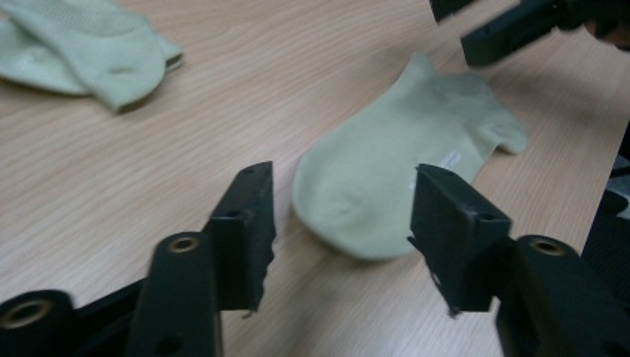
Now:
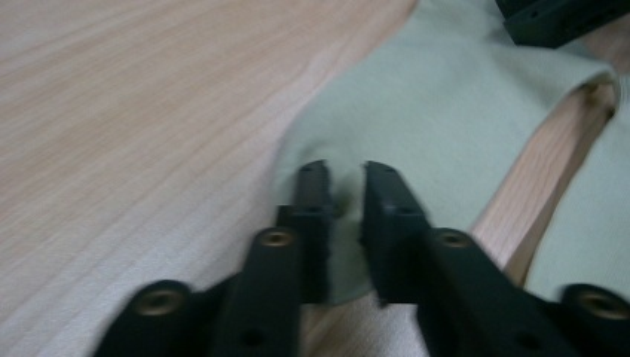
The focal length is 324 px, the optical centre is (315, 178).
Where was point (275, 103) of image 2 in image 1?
[200, 46]
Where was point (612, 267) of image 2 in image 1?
[391, 143]
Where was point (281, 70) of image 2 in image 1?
[208, 31]
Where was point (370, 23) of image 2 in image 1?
[273, 17]
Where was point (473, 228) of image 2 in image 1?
[311, 117]
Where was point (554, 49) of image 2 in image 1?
moved
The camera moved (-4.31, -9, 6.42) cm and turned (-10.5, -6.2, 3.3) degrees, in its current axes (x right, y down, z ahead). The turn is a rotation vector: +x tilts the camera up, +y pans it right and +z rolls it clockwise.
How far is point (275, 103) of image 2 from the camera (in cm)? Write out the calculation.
In image 1: (200, 46)
Lens distortion: small
Without the rotation = (200, 46) rotated by (10.5, 6.2, -3.3) degrees = (220, -17)
Parallax in y = -17 - 103 = -120 px
Pixels from centre = -17 - 178 = -195 px
Depth = (focal length × move down - pixels from centre × move ahead) / parallax = (324 × (-9) - (-195) × 6.42) / (-120) = (-2916 - (-1251.9)) / (-120) = -1664.1 / (-120) = 13.9 cm
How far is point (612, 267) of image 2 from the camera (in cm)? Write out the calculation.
In image 1: (391, 143)
Lens distortion: small
Without the rotation = (391, 143) rotated by (10.5, 6.2, -3.3) degrees = (429, 73)
Parallax in y = 73 - 267 = -194 px
Pixels from centre = 73 - 178 = -105 px
Depth = (focal length × move down - pixels from centre × move ahead) / parallax = (324 × (-9) - (-105) × 6.42) / (-194) = (-2916 - (-674.1)) / (-194) = -2241.9 / (-194) = 11.6 cm
